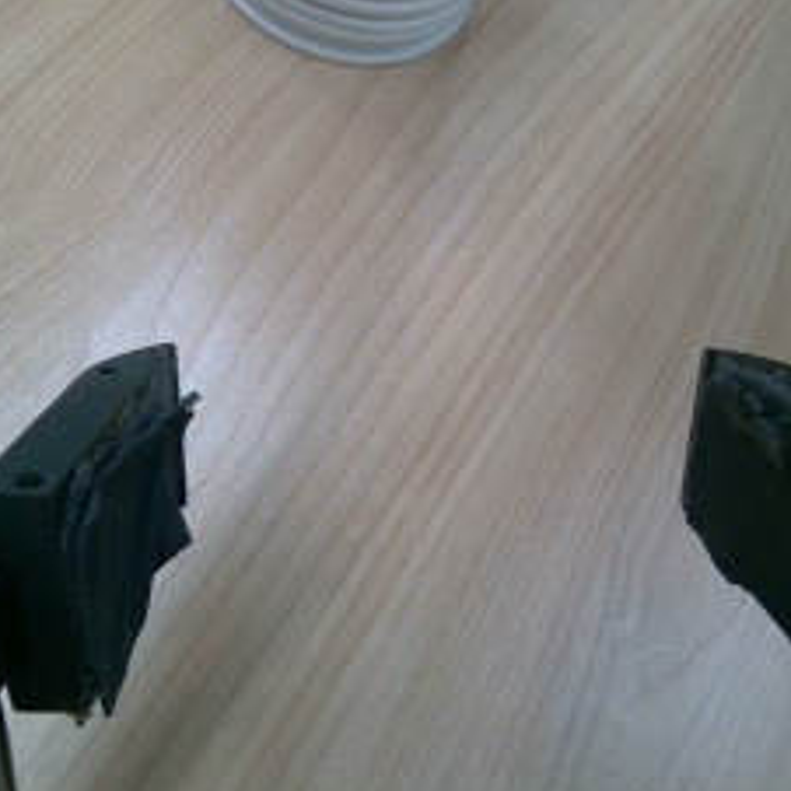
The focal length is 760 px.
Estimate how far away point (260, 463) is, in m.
0.15
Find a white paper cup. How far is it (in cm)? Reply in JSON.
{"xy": [351, 12], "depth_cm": 17.6}
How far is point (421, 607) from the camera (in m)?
0.14
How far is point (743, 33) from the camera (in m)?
0.23
